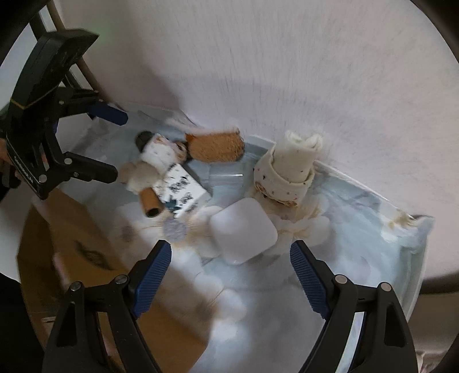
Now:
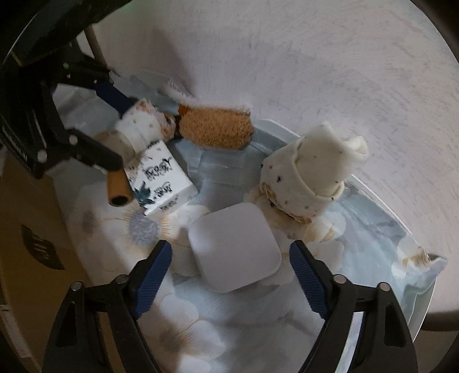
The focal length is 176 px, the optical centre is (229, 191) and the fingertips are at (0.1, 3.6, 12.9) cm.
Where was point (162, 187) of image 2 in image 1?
[185, 197]
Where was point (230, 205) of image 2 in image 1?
[235, 201]
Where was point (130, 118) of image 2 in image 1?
[151, 151]
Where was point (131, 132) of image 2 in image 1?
[154, 161]
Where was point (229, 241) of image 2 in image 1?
[238, 227]
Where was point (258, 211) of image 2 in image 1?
[256, 203]
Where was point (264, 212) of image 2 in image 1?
[260, 203]
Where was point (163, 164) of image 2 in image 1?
[182, 180]
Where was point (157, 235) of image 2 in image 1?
[186, 232]
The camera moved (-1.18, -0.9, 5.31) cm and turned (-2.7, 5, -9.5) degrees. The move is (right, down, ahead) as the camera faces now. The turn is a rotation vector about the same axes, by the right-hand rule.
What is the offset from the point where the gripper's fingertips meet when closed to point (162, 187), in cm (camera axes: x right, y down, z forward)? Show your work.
Same point in image 1: (185, 197)
Lens distortion: small
Corrected for the turn = (185, 197) rotated by (2.7, -5, 9.5) degrees = (169, 180)
Shift in x = 169 - 162 = 7 px, too small to triangulate
Estimated depth ≈ 13.7 cm
Right of the camera ≈ -5.5 cm
Down from the camera ≈ -0.3 cm
Offset = (right, down, depth) - fingertips = (-5.5, -0.3, 13.7) - (0.1, 3.6, 12.9) = (-5.6, -3.9, 0.8) cm
Is that point where the fingertips would close? no
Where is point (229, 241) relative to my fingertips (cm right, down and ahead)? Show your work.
Same point in image 1: (238, 227)
Lens distortion: small
Corrected for the turn = (238, 227) rotated by (2.7, -5, 9.5) degrees = (217, 218)
Shift in y = 218 - 241 = -23 px
Pixels from centre = 218 - 191 = 27 px
Depth = (focal length * move down - pixels from centre * move ahead) / shift = (176 * (-0.9) - 27 * 5.31) / (-23) = (-158.4 - 143.37) / (-23) = -301.77 / (-23) = 13.1 cm
Right of the camera = (x - centre x) * depth / focal length = (229 - 229) * 13.1 / 176 = 0.0 cm
Down from the camera = (y - centre y) * depth / focal length = (241 - 191) * 13.1 / 176 = 3.7 cm
Offset = (right, down, depth) - fingertips = (0.0, 3.7, 13.1) - (0.1, 3.6, 12.9) = (-0.1, 0.1, 0.2) cm
Is that point where the fingertips would close? yes
